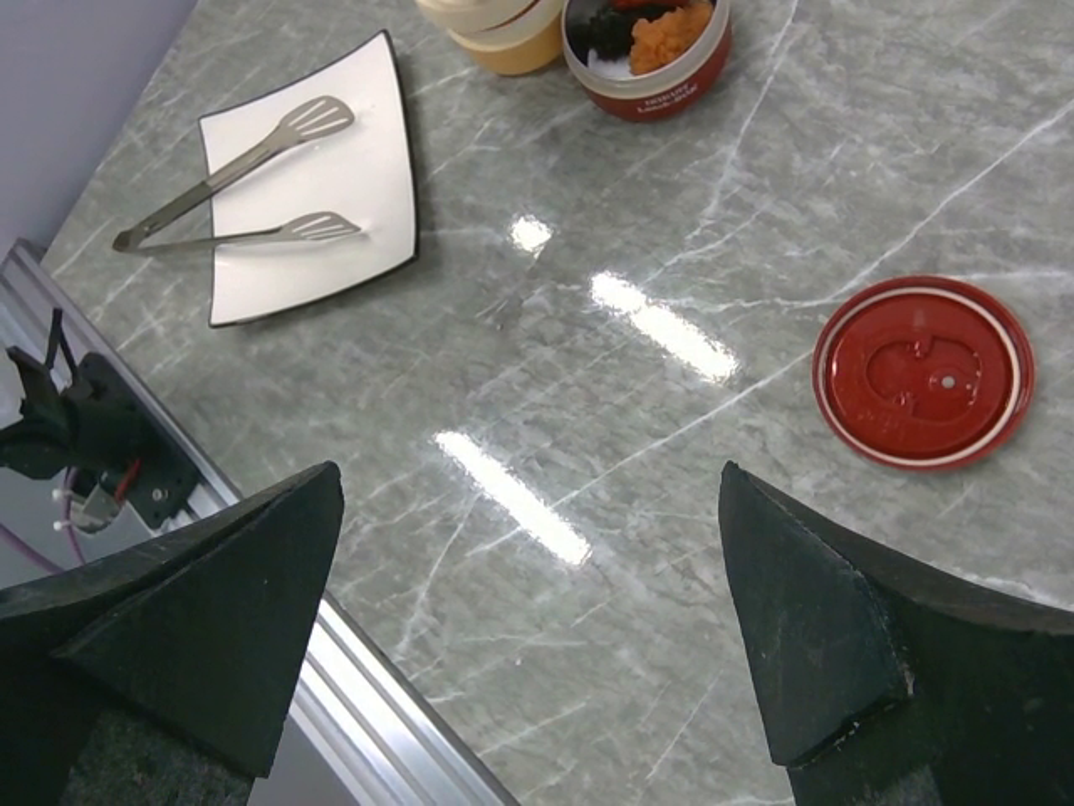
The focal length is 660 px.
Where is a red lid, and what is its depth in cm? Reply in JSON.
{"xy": [923, 361], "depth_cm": 39.9}
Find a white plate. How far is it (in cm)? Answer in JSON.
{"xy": [356, 175], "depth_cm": 56.2}
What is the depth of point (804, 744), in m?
0.098
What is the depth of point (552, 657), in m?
0.461
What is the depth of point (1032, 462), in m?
0.377
